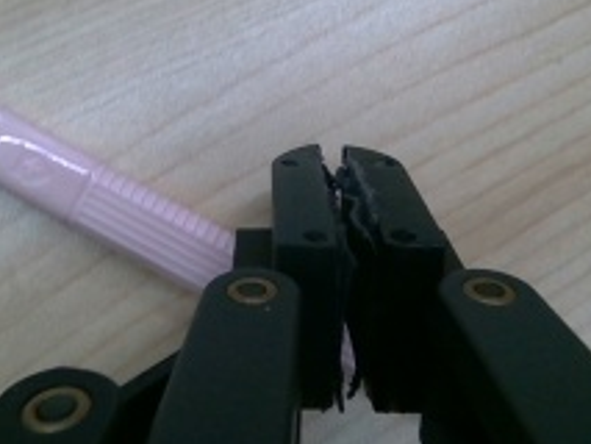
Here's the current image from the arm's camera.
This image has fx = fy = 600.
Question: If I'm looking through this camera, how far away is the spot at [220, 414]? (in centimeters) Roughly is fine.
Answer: 6 cm

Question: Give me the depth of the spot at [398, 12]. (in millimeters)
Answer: 122 mm

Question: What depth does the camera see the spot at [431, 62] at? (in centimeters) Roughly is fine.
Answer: 12 cm

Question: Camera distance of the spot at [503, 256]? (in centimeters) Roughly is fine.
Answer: 12 cm

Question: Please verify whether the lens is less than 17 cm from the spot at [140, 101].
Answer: yes

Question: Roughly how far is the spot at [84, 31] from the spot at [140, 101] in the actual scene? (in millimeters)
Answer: 17 mm

